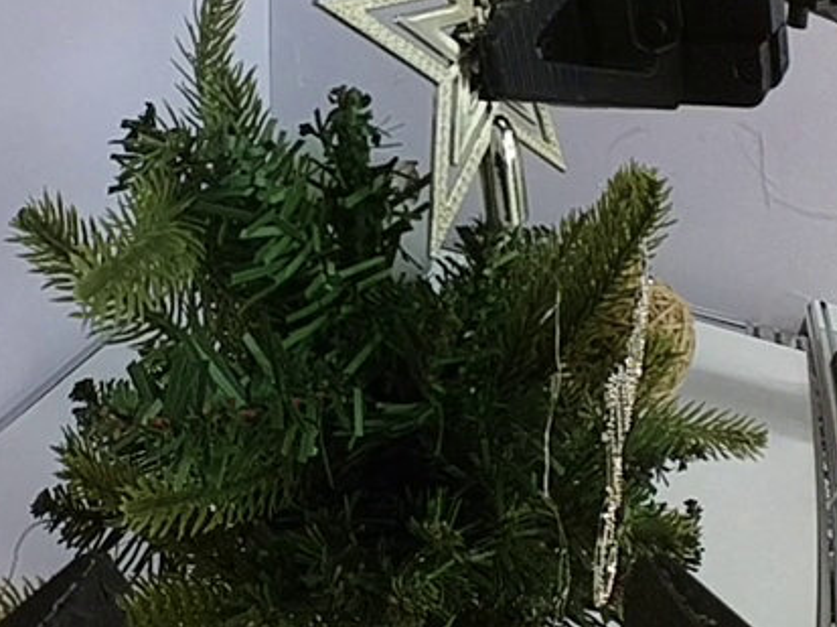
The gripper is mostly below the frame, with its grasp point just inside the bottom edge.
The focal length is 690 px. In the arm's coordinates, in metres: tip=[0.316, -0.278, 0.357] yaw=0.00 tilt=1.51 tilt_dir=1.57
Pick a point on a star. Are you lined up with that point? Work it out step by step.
Star: at (428, 31)
Spot straight below the gripper: below the image
Gap right in the image ≈ 0.009 m
Gap up in the image ≈ 0.086 m
Image right, in the arm's axes = (cos(yaw), sin(yaw)) = (cos(0.00), sin(0.00)) = (1.000, 0.000)
Image up, in the arm's axes = (-sin(yaw), cos(yaw)) = (0.000, 1.000)
Move = gap right * image right + gap up * image up = 0.009 * (1.000, 0.000) + 0.086 * (0.000, 1.000) = (0.009, 0.086) m
New position = tip + move = (0.316, -0.278) + (0.009, 0.086) = (0.325, -0.192) m
Length of the move = sqrt(0.009^2 + 0.086^2) = 0.086 m
Lined up (within 0.02 m)? 0.086 >= 0.02, so no
